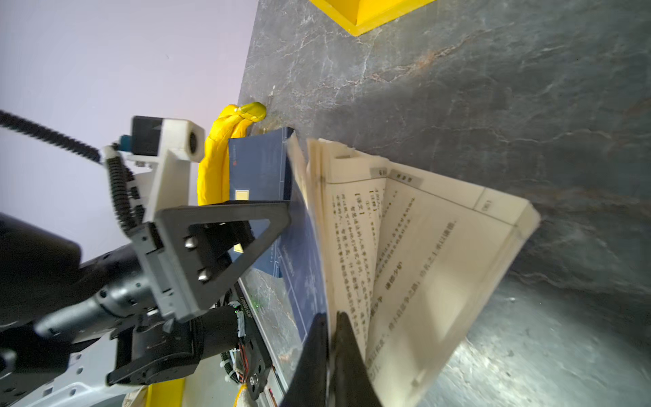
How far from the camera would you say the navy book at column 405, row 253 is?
136 mm

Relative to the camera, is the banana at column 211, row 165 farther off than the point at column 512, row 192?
yes

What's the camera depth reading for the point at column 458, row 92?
153 mm

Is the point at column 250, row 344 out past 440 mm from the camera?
no

